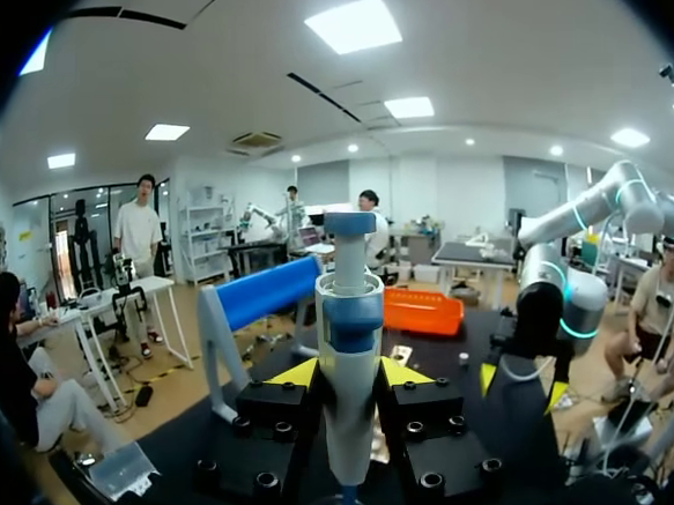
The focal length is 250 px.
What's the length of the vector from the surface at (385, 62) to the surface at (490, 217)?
Roughly 411 centimeters.
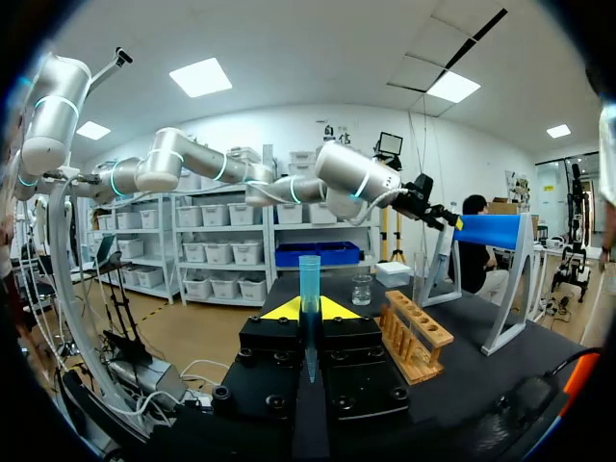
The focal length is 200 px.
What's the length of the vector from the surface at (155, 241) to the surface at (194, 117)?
Roughly 200 centimeters.
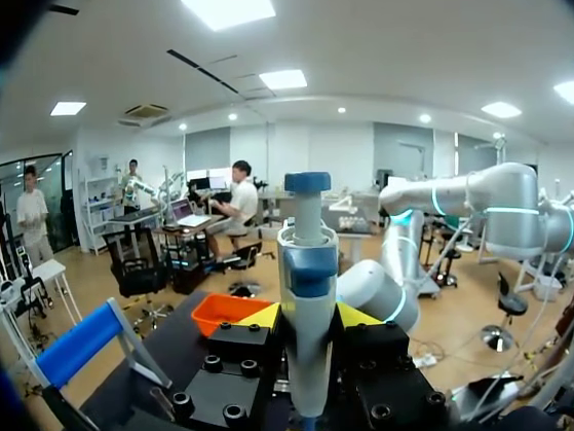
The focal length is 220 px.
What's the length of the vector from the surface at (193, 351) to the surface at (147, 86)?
Roughly 334 centimeters.
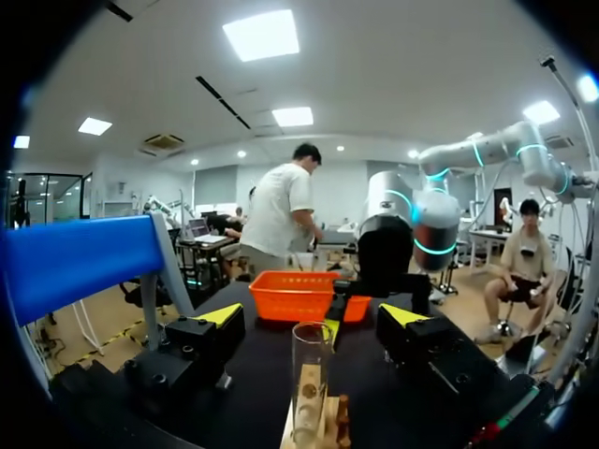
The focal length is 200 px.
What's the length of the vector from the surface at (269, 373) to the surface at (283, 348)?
Roughly 8 centimeters.
